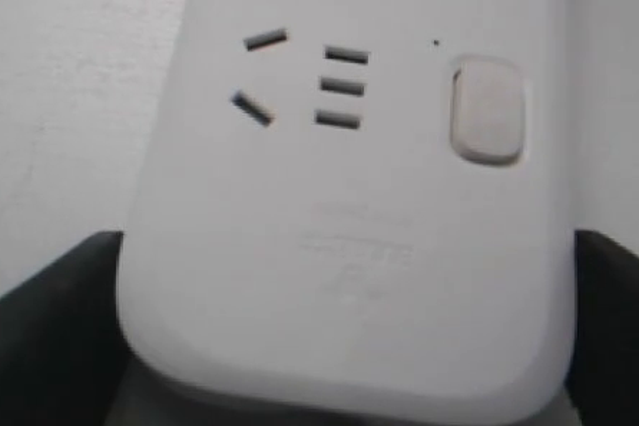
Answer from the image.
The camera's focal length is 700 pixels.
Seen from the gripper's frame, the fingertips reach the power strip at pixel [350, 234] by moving 0 centimetres to the left, 2 centimetres up and 1 centimetre back.
